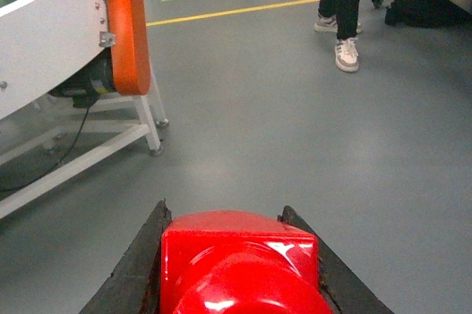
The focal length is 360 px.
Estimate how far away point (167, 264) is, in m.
0.073
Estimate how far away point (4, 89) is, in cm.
93.1
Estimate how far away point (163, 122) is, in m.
1.813
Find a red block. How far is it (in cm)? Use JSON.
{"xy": [240, 270], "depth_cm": 6.4}
